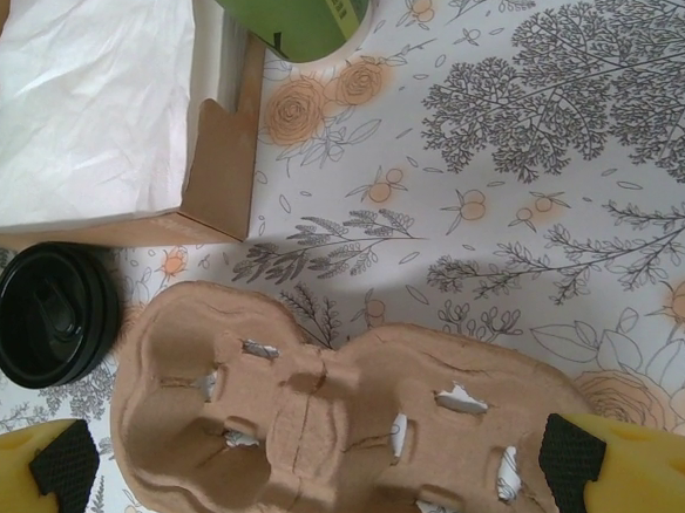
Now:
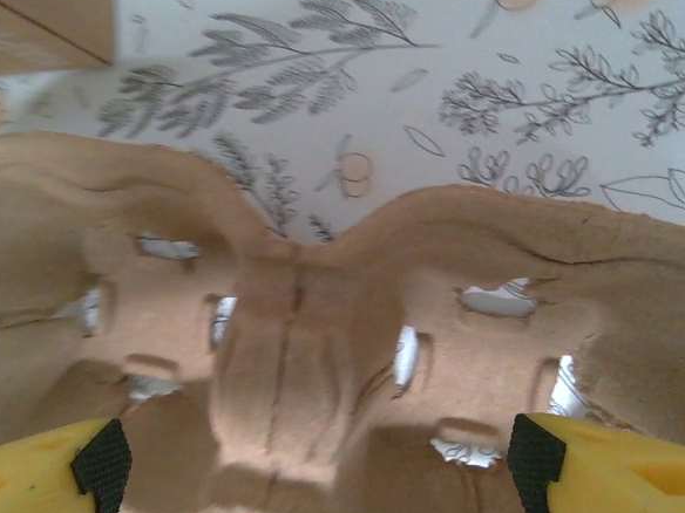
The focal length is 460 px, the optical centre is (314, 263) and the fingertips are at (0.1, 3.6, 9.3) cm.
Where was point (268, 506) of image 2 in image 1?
[291, 509]
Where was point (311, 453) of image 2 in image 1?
[317, 473]
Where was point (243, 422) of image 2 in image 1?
[281, 449]
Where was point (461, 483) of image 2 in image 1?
out of view
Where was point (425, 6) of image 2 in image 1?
[419, 216]
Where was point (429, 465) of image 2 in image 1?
out of view
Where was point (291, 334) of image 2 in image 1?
[312, 399]
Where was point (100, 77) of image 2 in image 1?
[237, 248]
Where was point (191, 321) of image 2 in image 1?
[269, 398]
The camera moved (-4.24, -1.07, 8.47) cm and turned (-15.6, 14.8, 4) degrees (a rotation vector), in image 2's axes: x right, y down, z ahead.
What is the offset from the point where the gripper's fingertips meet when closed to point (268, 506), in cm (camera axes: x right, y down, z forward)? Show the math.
Same point in image 1: (291, 509)
Lens distortion: small
Without the rotation = (291, 509) rotated by (15.6, -14.8, -4) degrees = (188, 376)
Disparity in y = 376 - 506 = -130 px
Pixels from centre = 376 - 263 = 113 px
Depth = (focal length * move down - pixels from centre * move ahead) / disparity = (460 * (-1.07) - 113 * 8.47) / (-130) = (-492.2 - 957.11) / (-130) = -1449.31 / (-130) = 11.1 cm
Right of the camera = (x - centre x) * depth / focal length = (268 - 314) * 11.1 / 460 = -1.1 cm
Down from the camera = (y - centre y) * depth / focal length = (506 - 263) * 11.1 / 460 = 5.9 cm
Offset = (right, down, depth) - fingertips = (-1.1, 5.9, 11.1) - (0.1, 3.6, 9.3) = (-1.2, 2.3, 1.8) cm
Between the fingers? no
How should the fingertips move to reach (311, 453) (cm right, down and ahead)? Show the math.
Same point in image 1: (317, 473)
Lens distortion: small
Without the rotation = (317, 473) rotated by (15.6, -14.8, -4) degrees = (210, 342)
Disparity in y = 342 - 453 = -111 px
Pixels from centre = 342 - 263 = 79 px
Depth = (focal length * move down - pixels from centre * move ahead) / disparity = (460 * (-1.07) - 79 * 8.47) / (-111) = (-492.2 - 669.13) / (-111) = -1161.33 / (-111) = 10.5 cm
Right of the camera = (x - centre x) * depth / focal length = (311 - 314) * 10.5 / 460 = -0.1 cm
Down from the camera = (y - centre y) * depth / focal length = (453 - 263) * 10.5 / 460 = 4.3 cm
Offset = (right, down, depth) - fingertips = (-0.1, 4.3, 10.5) - (0.1, 3.6, 9.3) = (-0.2, 0.7, 1.2) cm
Between the fingers? maybe
